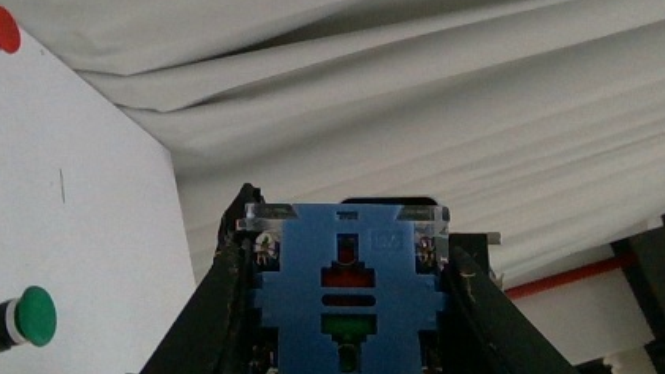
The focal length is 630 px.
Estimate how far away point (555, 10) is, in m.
0.769
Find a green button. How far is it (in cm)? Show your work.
Location: (33, 311)
Endpoints: (35, 286), (35, 344)
Apparent size = 344 − 286 = 58 px
True size ≈ 3.6 cm
Distance = focal length × true size ÷ apparent size = 630 × 3.6 ÷ 58 = 39.1 cm
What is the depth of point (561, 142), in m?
1.188
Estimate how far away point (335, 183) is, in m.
1.109
